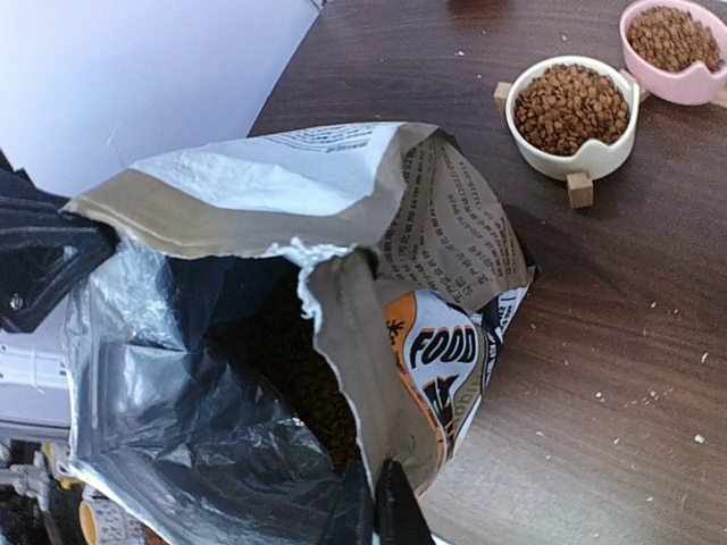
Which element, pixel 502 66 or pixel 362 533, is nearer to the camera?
pixel 362 533

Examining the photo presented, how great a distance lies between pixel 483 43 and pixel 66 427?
0.95m

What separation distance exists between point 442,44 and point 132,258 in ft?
1.62

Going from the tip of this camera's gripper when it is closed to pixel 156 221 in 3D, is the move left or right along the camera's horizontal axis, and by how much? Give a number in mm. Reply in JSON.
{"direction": "left", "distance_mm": 71}

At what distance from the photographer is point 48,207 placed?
0.11 metres

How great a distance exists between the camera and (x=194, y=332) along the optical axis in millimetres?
175

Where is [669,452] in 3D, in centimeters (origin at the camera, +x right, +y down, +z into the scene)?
(24.8, 15.1, 22.6)

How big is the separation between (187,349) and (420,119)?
386 mm

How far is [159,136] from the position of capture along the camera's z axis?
56.2 centimetres

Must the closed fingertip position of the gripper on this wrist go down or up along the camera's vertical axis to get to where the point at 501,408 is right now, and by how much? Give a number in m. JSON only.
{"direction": "down", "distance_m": 0.069}

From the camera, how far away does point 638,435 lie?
0.24 metres

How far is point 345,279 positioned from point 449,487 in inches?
12.01

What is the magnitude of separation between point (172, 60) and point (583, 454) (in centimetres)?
77.3

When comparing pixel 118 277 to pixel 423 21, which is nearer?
pixel 118 277

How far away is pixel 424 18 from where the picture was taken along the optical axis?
50.1 centimetres

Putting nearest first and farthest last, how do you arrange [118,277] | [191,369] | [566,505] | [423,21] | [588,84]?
[118,277] → [191,369] → [566,505] → [588,84] → [423,21]

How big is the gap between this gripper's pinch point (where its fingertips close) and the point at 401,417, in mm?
22

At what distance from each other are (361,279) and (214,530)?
0.11m

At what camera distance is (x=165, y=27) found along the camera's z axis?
49.4 centimetres

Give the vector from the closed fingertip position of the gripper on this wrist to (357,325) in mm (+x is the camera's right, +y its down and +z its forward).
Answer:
(-5, -40, 8)

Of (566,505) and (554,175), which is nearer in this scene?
(566,505)

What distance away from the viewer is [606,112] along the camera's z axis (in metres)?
0.28

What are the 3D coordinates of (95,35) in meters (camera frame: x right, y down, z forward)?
(-0.422, -0.361, 0.412)

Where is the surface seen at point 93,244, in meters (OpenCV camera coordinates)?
(-0.101, -0.009, 0.116)

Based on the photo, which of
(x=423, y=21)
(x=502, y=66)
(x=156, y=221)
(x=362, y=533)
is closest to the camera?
(x=362, y=533)

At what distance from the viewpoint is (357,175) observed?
12.9 cm

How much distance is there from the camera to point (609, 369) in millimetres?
275
